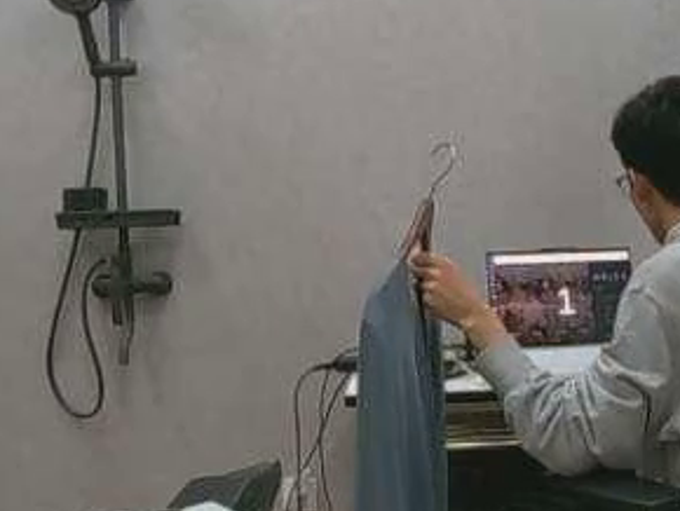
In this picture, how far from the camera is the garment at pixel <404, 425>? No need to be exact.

123 centimeters.

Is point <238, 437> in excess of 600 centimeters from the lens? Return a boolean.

False

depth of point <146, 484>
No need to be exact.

238 centimeters.

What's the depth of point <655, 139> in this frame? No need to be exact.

132 centimeters.

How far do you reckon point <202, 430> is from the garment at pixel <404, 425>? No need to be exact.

123 centimeters.

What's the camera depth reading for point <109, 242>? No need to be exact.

236 centimeters.

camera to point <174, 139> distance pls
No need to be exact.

234 centimeters.

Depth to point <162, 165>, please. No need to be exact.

235 centimeters.

